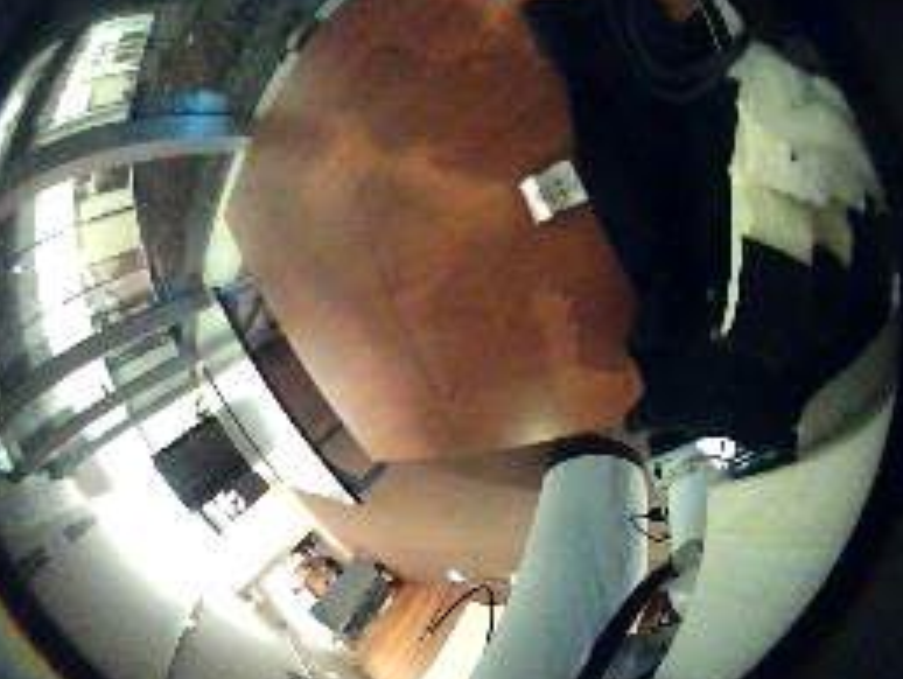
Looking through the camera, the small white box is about 18.8 cm away.
